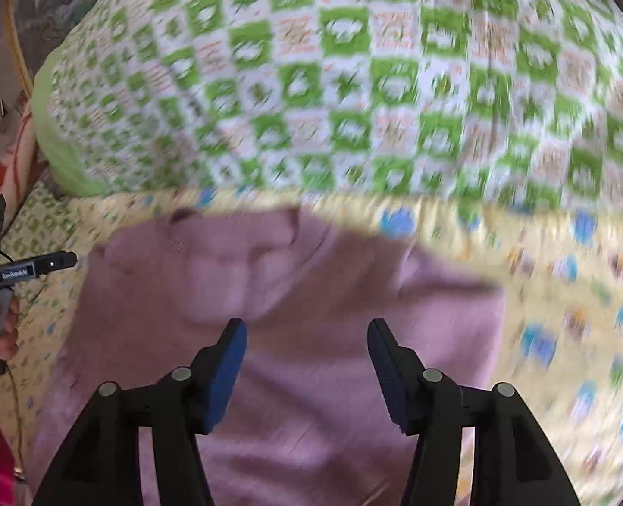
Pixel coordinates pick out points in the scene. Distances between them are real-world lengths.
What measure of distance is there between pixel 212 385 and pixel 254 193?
0.855 ft

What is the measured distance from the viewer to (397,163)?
23.8 cm

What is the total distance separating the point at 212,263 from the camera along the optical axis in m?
0.24

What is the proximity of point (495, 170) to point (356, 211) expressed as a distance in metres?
0.15

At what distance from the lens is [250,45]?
0.18m

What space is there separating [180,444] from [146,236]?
0.965 ft

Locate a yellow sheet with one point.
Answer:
(568, 298)

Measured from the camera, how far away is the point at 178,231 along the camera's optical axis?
273 mm

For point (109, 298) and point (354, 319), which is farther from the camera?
point (109, 298)

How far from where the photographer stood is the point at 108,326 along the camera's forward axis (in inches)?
9.58

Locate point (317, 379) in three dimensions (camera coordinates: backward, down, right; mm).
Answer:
(-163, 85, 4)

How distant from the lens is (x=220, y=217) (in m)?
0.28

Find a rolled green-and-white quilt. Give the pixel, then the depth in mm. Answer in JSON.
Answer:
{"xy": [352, 92], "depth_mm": 197}

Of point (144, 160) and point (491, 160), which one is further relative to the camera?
point (144, 160)

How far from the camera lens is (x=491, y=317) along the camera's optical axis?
0.487ft

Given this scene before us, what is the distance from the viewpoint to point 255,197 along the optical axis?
0.30 m

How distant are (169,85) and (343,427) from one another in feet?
1.17

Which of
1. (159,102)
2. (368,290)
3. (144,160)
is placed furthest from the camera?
(144,160)

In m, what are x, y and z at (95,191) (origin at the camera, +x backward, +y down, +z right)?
(-0.441, -0.141, -0.489)
